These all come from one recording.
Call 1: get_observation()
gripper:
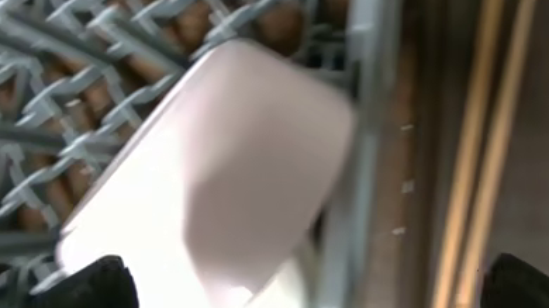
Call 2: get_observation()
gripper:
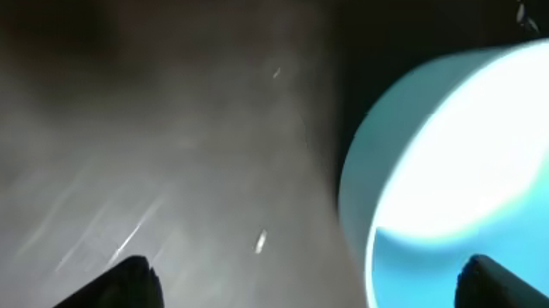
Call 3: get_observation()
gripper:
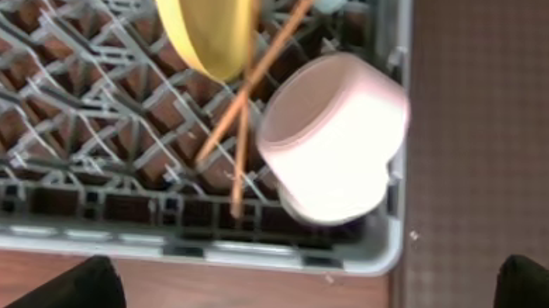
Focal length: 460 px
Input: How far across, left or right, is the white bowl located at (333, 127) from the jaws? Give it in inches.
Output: 0.8 inches to the right
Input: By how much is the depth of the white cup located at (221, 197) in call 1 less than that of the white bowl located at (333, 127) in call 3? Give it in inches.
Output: 6.8 inches
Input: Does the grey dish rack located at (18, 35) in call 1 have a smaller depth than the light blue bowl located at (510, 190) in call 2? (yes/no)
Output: no
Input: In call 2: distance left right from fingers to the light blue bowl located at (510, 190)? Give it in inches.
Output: 3.6 inches to the right
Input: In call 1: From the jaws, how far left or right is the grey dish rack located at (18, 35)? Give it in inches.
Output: 7.0 inches to the left
